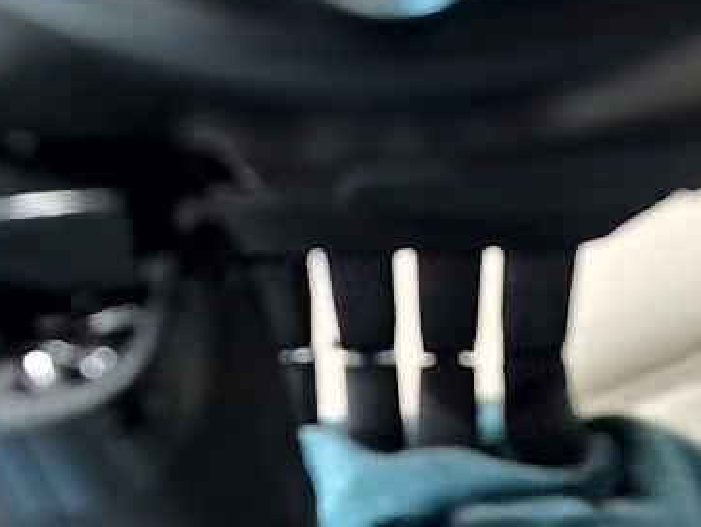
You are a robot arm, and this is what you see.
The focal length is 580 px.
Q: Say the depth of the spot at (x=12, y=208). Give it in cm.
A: around 5.7 centimeters
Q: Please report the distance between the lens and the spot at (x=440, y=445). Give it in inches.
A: around 4.9 inches
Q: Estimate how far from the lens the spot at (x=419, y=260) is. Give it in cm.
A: around 12.2 centimeters
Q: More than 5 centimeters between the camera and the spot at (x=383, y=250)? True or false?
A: true
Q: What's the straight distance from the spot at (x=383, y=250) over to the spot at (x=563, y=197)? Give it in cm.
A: around 2.6 centimeters
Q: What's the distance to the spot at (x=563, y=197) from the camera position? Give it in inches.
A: around 2.5 inches
